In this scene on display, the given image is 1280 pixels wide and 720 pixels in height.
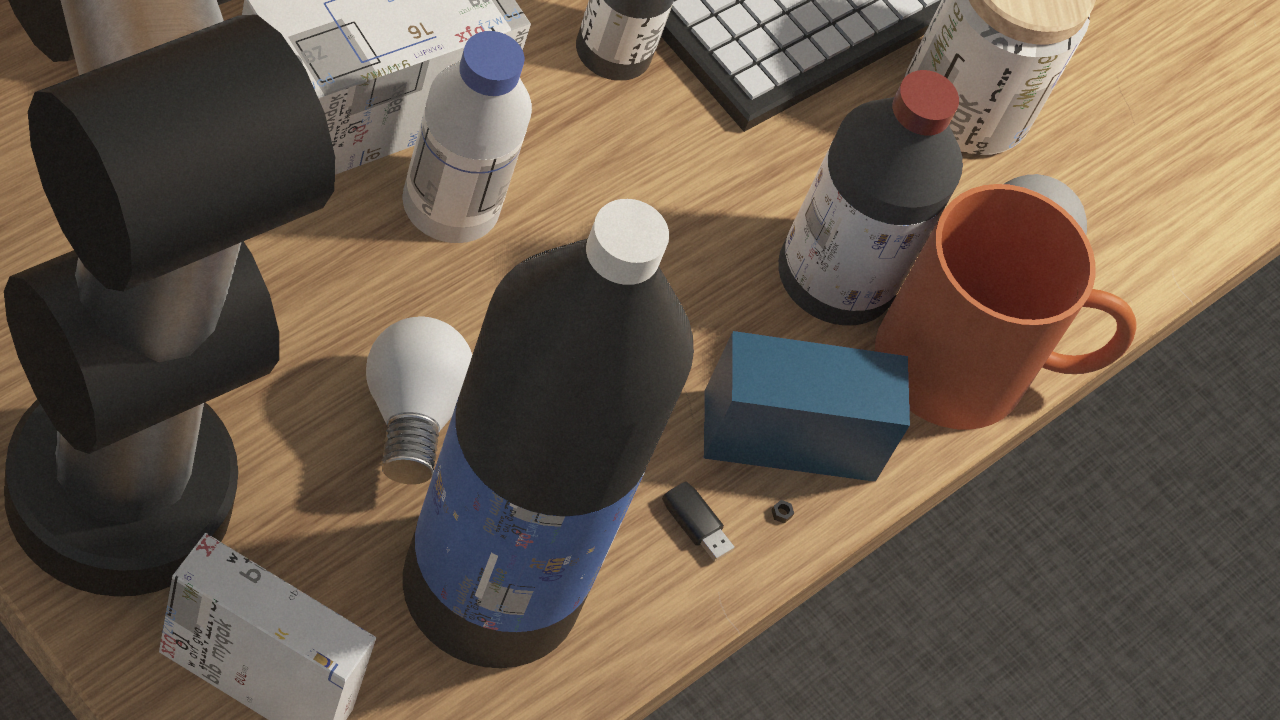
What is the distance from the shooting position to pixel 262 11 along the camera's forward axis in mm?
1390

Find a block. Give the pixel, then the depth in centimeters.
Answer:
(806, 406), 136.5 centimeters

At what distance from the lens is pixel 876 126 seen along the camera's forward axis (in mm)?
1369

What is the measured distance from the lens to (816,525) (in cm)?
140.0

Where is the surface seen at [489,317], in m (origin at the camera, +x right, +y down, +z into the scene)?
(-0.062, -0.017, 1.140)

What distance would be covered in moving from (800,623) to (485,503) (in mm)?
1274

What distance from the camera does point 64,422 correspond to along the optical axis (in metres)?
1.186

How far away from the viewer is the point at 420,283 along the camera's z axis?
1423 millimetres

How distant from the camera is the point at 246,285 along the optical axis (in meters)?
1.172

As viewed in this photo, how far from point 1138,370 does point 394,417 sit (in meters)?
1.462

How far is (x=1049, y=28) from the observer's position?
4.771ft

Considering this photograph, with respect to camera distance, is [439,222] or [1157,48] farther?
[1157,48]

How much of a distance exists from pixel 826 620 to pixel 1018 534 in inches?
8.50

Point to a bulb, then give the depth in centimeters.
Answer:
[416,391], 133.7 centimeters

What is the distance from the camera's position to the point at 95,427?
115.1cm

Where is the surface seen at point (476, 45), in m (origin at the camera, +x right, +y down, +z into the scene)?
(-0.080, -0.153, 1.349)

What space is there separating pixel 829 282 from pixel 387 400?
24.8 centimetres
